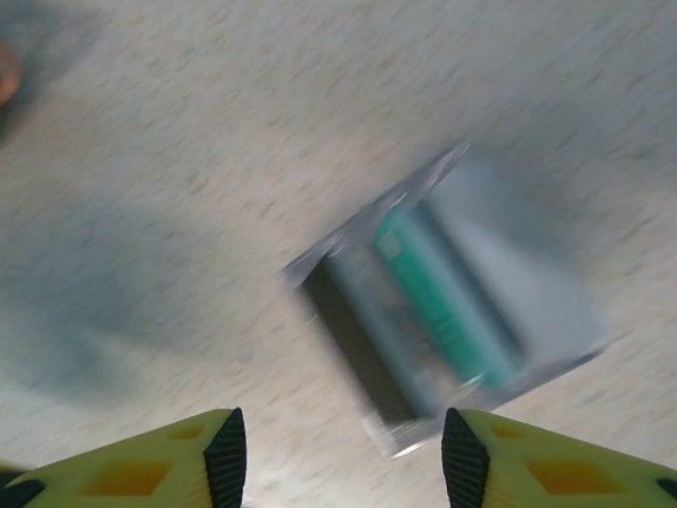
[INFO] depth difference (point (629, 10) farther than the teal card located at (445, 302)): 5 centimetres
